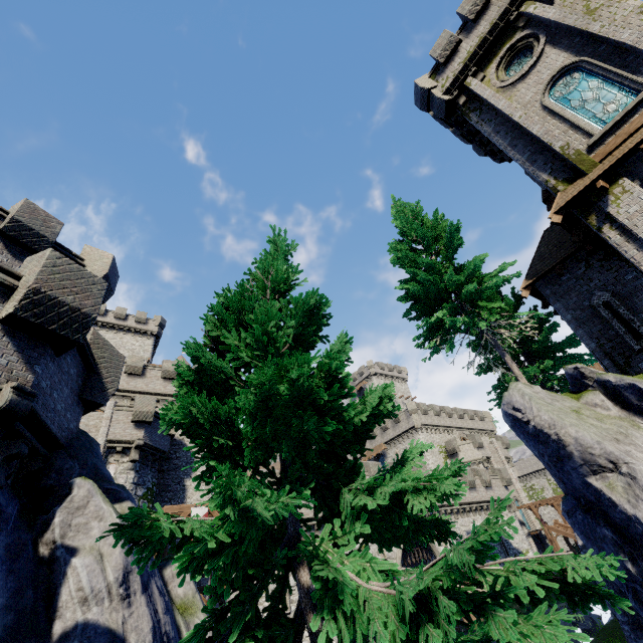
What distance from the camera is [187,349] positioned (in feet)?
17.6

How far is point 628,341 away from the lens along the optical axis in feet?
39.2

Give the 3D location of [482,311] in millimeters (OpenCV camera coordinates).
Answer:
(7167, -424, 14289)

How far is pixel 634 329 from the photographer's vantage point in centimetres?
1192

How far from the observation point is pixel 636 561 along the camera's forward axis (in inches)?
257

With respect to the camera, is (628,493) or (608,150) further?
(608,150)

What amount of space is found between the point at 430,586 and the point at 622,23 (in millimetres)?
19380

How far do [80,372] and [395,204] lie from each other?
17002 millimetres

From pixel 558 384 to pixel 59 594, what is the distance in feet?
57.6

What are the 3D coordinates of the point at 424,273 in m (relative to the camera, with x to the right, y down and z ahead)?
(4.31, -2.00, 13.46)

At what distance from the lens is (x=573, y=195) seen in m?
11.5

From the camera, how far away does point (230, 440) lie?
4.27 metres

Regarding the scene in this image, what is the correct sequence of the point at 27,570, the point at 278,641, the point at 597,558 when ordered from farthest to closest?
the point at 27,570 → the point at 278,641 → the point at 597,558

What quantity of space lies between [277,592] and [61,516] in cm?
473

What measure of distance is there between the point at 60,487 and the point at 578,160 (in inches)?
739

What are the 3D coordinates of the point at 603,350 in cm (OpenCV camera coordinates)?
(1108, 113, 1264)

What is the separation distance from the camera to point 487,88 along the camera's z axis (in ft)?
52.4

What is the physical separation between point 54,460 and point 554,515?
8005 centimetres

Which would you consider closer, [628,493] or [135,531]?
[135,531]

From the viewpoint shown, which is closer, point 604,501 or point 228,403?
point 228,403

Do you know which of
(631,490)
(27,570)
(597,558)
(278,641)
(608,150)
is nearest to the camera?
(597,558)

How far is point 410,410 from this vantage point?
4909cm

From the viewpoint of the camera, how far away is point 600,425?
26.2 feet
